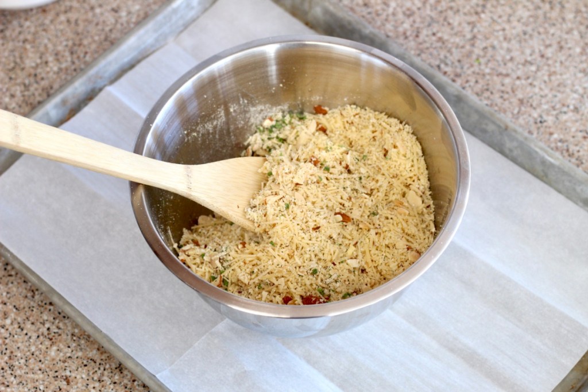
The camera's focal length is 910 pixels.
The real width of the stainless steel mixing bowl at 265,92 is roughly 25.0 centimetres.
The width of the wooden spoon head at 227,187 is 5.1 centimetres.
